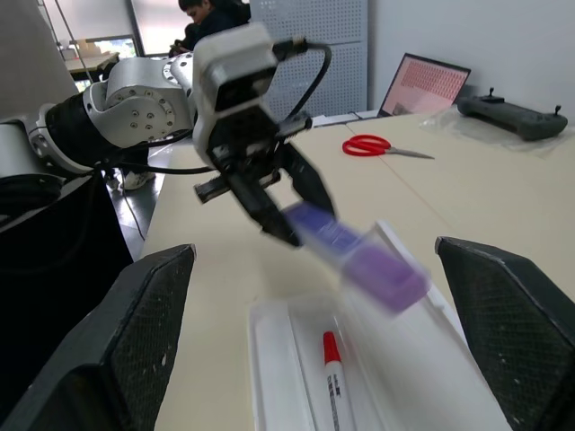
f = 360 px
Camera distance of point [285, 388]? ~27.8 centimeters.
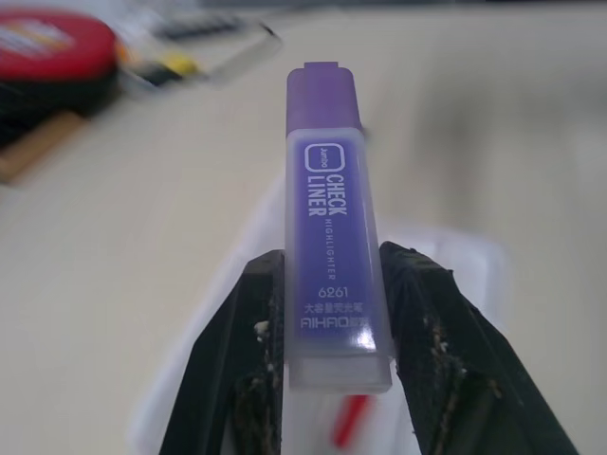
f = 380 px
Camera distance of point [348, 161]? ~10.9 centimeters.
